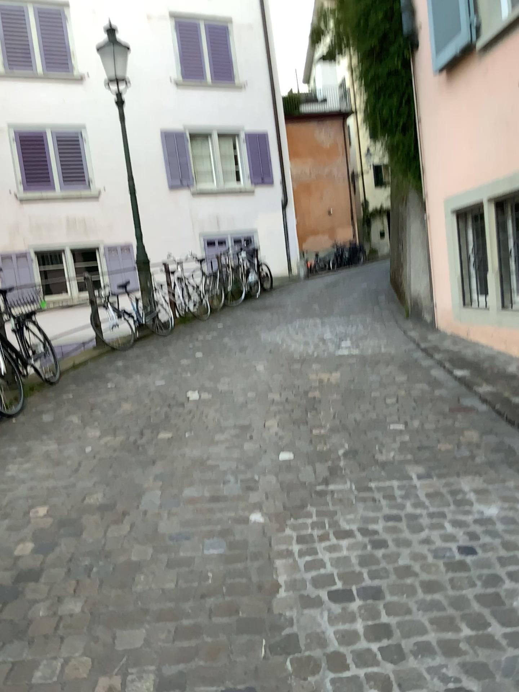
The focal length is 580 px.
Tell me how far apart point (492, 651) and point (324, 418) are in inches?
87.5

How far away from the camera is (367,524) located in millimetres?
2482

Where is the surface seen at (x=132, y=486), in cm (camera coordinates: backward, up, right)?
(-305, -78, -67)

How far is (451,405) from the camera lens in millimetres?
3895

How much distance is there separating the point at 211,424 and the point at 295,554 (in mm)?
1759

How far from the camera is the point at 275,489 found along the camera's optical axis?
291 cm

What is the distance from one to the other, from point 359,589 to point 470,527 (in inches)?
24.7

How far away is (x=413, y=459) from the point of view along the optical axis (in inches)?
122

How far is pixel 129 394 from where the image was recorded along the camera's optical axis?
16.0ft

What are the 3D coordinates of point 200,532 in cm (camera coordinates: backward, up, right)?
(-253, -85, -26)

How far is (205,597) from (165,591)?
0.53 ft

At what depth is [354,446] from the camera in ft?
11.1

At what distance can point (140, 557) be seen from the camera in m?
2.37

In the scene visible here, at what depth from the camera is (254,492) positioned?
9.50 ft

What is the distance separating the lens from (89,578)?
7.38 ft

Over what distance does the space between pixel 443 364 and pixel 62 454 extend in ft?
10.2

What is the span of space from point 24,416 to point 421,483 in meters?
3.08

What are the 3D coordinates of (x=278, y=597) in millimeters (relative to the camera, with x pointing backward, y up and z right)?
(-2064, -928, 72)
